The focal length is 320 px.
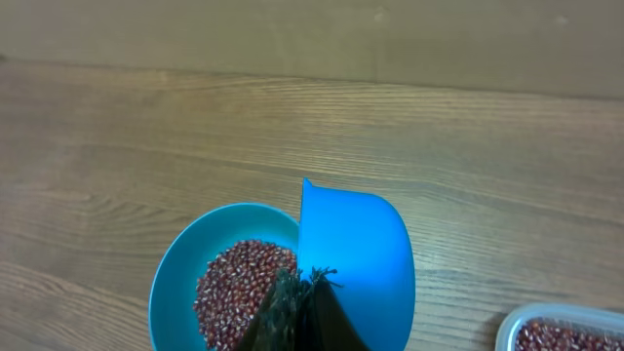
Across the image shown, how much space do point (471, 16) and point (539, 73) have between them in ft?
0.42

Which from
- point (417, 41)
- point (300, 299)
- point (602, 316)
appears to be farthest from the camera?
point (417, 41)

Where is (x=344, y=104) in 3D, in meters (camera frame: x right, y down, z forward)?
(0.053, -0.103, 0.472)

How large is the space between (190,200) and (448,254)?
344 millimetres

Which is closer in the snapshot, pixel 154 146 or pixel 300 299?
pixel 300 299

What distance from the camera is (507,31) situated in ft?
1.17

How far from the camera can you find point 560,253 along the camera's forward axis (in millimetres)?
334

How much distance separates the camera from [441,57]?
1.344 feet

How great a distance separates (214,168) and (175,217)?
0.09 metres

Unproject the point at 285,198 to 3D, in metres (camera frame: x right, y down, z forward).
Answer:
(-0.032, 0.033, 0.424)

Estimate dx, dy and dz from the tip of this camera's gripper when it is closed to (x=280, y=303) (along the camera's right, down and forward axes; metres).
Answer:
(-0.006, -0.006, -0.024)

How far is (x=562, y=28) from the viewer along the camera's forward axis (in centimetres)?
33.8

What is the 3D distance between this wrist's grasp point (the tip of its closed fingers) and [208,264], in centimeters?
28.5

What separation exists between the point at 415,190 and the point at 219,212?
9.31 inches

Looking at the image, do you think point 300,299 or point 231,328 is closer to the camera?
point 300,299

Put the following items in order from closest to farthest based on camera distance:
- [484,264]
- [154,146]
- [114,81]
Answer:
[484,264] < [154,146] < [114,81]

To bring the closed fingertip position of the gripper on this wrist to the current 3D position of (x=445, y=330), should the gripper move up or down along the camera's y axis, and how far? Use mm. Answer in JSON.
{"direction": "down", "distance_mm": 126}

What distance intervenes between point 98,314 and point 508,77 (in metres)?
0.61

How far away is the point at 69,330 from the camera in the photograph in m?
0.40

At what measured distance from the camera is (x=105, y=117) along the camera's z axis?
0.56 m

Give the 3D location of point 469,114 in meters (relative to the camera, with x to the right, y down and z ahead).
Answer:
(0.217, -0.080, 0.425)

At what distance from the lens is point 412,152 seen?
417 millimetres

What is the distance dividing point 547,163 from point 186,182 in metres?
0.48

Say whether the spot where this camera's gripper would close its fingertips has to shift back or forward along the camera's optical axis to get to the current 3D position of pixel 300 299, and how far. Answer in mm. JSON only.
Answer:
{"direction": "back", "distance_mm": 21}

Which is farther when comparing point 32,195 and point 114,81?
point 114,81

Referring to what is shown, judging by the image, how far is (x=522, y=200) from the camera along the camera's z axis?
36.5 centimetres

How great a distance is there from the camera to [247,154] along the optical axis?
1.533ft
